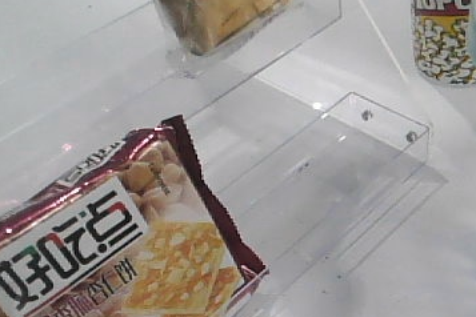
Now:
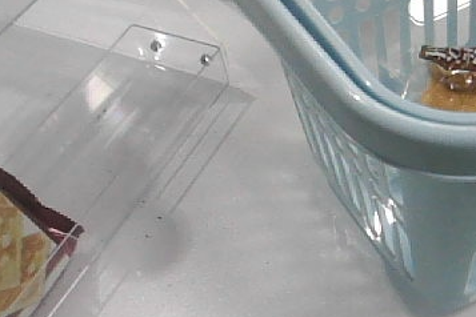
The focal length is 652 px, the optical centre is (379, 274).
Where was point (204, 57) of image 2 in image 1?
[410, 135]
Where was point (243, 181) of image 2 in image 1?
[423, 259]
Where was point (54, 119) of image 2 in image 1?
[259, 163]
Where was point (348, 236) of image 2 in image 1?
out of view
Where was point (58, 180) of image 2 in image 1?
[251, 220]
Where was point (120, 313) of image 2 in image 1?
out of view
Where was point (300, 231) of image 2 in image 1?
out of view
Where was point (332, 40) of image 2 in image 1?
out of view
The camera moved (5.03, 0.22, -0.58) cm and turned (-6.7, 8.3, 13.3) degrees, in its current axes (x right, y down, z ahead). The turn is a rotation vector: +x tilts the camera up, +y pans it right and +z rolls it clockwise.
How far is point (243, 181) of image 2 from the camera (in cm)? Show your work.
In image 1: (423, 259)
Lens distortion: small
Corrected for the turn = (423, 259) rotated by (6.7, -8.3, -13.3) degrees = (315, 184)
Shift in x = 315 − 243 = 72 px
Pixels from centre = 315 − 379 = -64 px
Depth = (focal length × move right − pixels from centre × move ahead) / shift = (652 × 5.03 − (-64) × (-0.58)) / 72 = (3279.56 − 37.12) / 72 = 3242.44 / 72 = 45.0 cm
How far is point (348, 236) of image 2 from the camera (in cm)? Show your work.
In image 1: out of view, so can't triangulate
Depth by eye ≈ 42.0 cm
